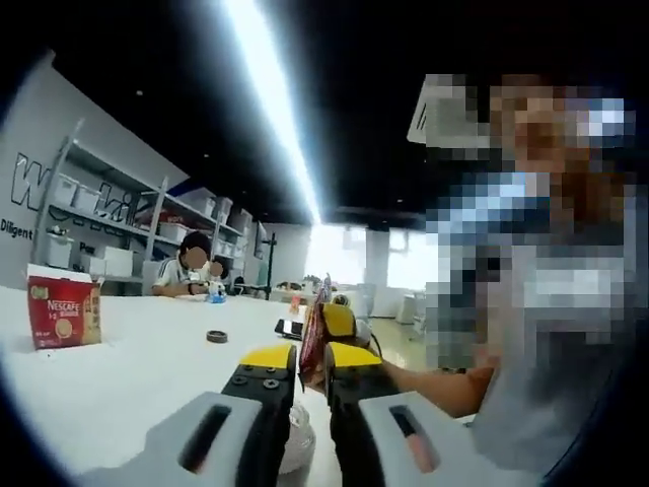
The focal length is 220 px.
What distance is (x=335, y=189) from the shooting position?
394.0 centimetres

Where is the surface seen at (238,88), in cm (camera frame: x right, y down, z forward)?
(-80.0, -161.4, 165.9)

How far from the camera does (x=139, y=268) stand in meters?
2.096

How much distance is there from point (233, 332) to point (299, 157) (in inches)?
96.34

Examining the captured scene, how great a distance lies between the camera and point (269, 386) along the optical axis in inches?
2.64

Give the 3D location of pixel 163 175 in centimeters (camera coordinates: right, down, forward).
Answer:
(-250.2, -116.2, 271.5)

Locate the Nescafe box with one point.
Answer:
(63, 314)

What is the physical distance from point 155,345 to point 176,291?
983 millimetres

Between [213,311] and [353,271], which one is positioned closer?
[213,311]

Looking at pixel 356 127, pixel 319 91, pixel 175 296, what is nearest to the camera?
pixel 175 296

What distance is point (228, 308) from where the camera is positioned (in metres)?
1.292

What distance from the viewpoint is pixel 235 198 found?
459.1 centimetres

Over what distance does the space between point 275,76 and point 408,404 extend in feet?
6.623

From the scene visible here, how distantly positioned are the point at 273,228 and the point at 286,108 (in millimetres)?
3917

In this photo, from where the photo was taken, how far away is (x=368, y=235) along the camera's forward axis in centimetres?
519.8

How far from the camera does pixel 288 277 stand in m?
5.049

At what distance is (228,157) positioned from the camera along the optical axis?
3.003 metres

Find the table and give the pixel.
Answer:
(122,375)

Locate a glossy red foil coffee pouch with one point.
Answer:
[315, 327]

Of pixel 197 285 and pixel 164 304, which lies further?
pixel 197 285
